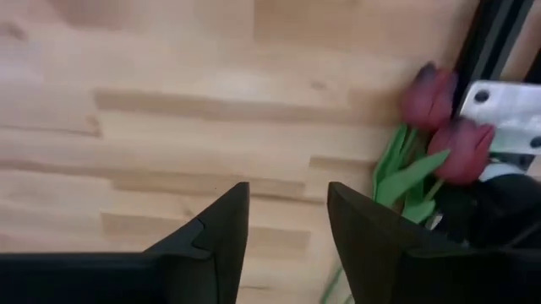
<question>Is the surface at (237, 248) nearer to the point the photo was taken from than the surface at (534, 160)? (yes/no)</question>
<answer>Yes.</answer>
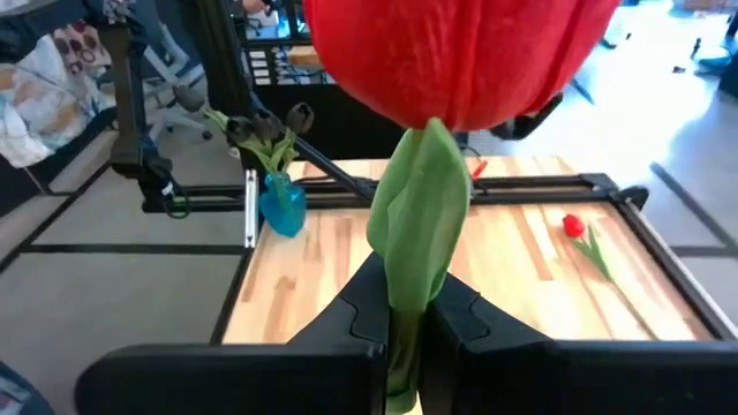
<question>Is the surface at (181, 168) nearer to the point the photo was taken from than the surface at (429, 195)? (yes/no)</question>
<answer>No.</answer>
